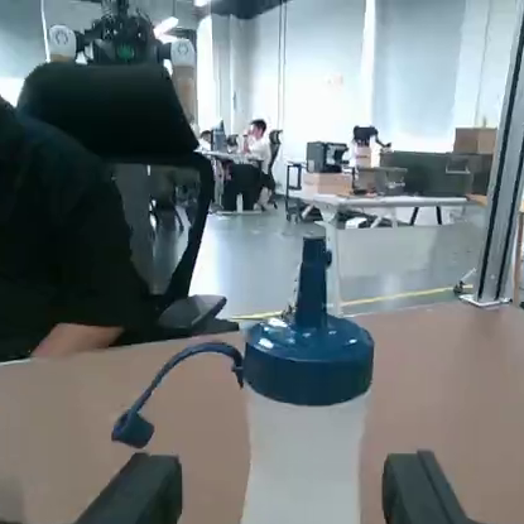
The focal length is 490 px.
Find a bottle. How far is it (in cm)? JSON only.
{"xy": [308, 359], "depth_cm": 17.8}
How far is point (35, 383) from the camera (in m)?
0.47
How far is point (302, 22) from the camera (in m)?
5.54
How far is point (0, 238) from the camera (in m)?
0.70
